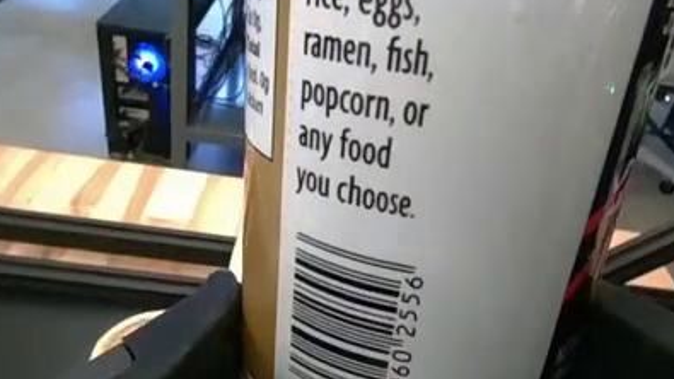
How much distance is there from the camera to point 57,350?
0.379 meters

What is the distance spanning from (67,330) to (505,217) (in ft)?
1.317

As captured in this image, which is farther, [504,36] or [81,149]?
[81,149]

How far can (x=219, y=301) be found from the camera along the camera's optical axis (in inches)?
3.49

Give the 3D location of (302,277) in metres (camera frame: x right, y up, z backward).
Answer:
(-0.005, -0.013, -0.079)

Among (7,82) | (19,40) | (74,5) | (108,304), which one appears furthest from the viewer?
(74,5)

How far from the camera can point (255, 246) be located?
8.6 centimetres

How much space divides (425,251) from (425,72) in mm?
23

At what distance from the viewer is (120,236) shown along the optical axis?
457 mm

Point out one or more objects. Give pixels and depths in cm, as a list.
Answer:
- tall jar [437, 163]: 6.7 cm

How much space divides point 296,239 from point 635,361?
0.050 meters

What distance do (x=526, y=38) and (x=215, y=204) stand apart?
0.492 metres

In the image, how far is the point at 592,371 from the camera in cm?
8.6

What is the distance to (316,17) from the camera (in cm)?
6.9

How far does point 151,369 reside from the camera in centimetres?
6.6

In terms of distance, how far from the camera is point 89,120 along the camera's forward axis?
85.33 inches

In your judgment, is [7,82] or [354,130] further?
[7,82]

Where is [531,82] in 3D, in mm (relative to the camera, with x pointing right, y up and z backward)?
(23, 12, -64)
